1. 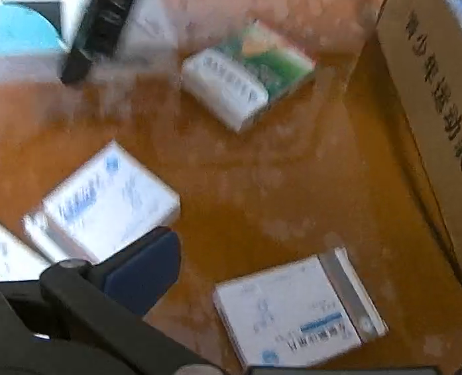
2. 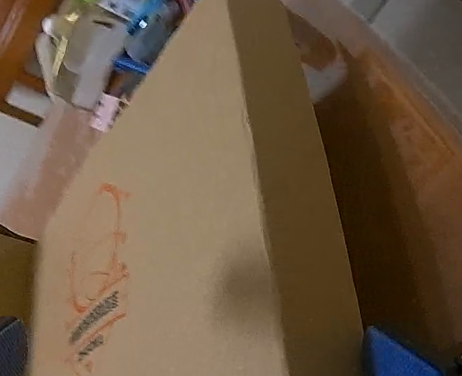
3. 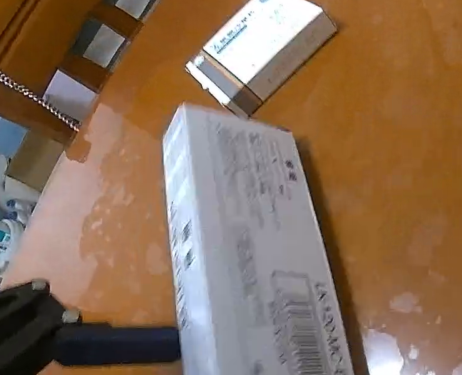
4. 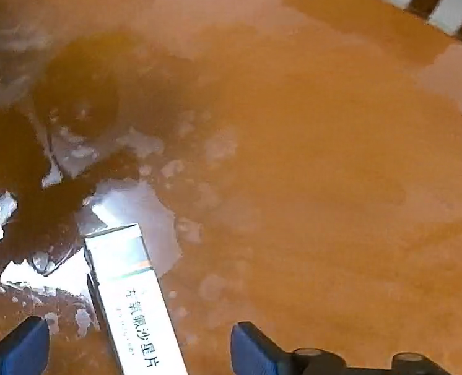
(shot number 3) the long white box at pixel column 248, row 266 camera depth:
0.17 m
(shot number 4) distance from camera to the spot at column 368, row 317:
0.24 m
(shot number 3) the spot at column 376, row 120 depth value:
0.24 m
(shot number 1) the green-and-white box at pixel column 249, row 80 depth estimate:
0.38 m
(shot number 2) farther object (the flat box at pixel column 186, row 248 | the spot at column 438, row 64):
The spot at column 438, row 64
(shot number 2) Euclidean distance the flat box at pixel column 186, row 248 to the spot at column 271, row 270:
0.05 m
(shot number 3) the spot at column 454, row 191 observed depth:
0.20 m
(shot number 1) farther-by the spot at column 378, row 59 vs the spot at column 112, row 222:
0.14 m
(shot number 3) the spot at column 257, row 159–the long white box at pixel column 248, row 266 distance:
0.06 m
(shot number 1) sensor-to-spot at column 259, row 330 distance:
0.27 m
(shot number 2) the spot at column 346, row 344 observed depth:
0.13 m
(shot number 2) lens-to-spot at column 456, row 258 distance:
0.16 m
